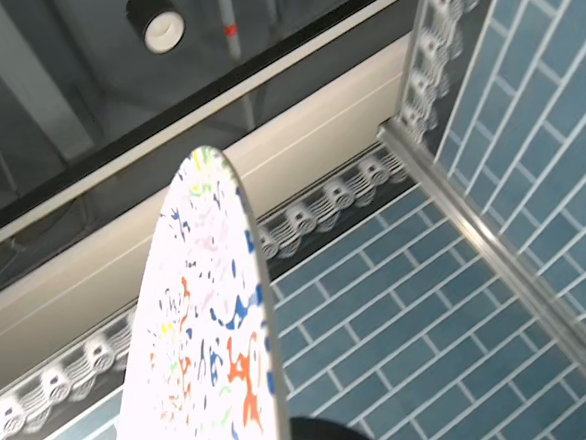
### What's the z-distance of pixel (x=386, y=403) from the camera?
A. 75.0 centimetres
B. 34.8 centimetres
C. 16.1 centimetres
A

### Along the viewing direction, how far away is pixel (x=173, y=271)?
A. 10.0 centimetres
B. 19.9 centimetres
B

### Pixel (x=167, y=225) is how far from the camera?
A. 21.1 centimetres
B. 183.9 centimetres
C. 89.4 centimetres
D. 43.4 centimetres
A

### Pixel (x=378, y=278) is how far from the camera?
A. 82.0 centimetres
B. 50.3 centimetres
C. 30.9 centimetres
A

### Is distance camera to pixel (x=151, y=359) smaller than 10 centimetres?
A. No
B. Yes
A

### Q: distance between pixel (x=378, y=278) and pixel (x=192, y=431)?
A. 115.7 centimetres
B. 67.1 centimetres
B

